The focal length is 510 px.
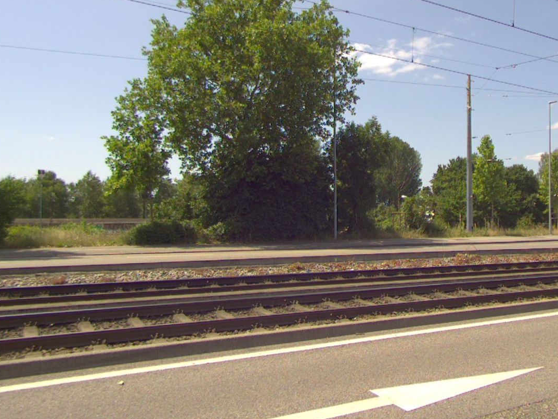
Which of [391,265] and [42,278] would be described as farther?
[391,265]

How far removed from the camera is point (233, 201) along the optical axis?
2831cm

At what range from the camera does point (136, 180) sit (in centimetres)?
2611

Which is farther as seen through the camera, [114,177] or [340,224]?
[340,224]

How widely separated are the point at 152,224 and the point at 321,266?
1425cm

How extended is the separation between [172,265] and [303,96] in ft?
54.6

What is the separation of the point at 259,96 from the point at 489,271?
18224mm

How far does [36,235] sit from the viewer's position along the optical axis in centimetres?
2337

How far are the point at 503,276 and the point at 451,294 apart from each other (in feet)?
11.6

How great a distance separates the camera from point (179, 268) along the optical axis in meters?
12.4

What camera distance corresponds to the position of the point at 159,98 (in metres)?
26.2

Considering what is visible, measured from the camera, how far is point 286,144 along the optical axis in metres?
29.1

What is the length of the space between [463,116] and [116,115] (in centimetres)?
2681

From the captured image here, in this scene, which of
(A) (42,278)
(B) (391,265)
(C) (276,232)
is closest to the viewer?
(A) (42,278)

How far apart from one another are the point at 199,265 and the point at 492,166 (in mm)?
35686

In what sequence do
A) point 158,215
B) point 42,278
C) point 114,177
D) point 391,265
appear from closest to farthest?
point 42,278, point 391,265, point 114,177, point 158,215

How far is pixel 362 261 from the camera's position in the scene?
1475 centimetres

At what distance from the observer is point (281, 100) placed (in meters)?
27.8

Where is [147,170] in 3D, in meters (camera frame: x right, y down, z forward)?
(-6.36, -1.81, 25.41)

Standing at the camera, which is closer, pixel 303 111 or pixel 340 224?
pixel 303 111

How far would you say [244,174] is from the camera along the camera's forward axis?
27873mm

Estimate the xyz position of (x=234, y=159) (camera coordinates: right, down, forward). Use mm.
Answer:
(-2617, -2869, 30546)

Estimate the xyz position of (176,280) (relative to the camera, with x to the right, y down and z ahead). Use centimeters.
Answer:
(-217, 146, 1114)
